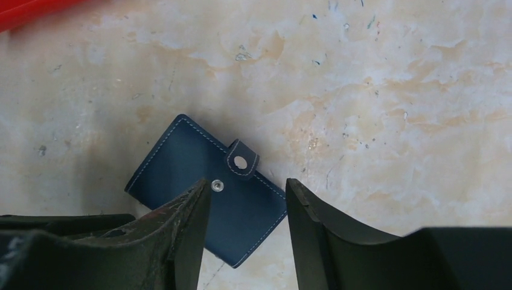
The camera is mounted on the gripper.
* **the wallet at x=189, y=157 approach depth from the fingertips:** 3.6 centimeters
* **left/right shift for the wallet:** left 4.5 centimeters
